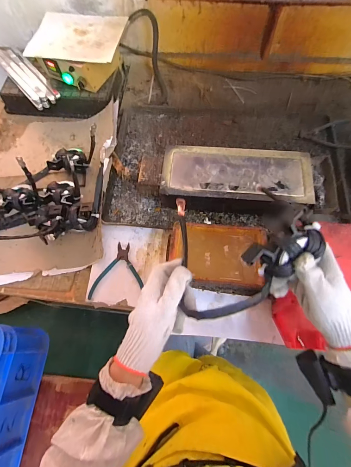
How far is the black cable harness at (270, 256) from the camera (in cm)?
39.2
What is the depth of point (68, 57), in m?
0.727
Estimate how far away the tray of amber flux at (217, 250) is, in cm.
57.9
